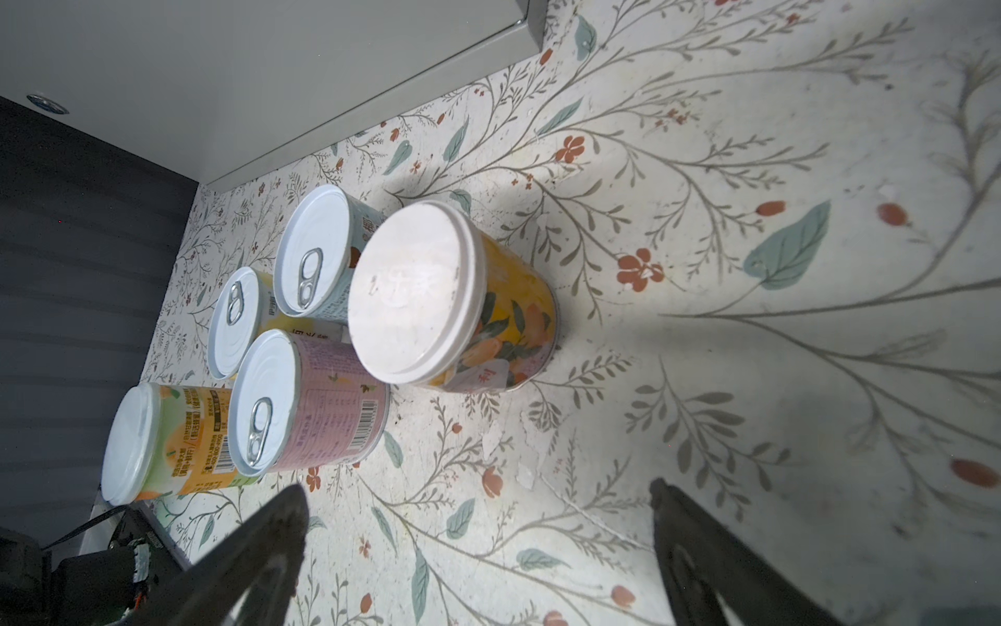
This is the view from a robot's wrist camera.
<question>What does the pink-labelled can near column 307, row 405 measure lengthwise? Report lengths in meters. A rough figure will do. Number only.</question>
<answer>0.10</answer>
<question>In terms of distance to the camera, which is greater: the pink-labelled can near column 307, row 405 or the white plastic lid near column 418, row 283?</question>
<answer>pink-labelled can</answer>
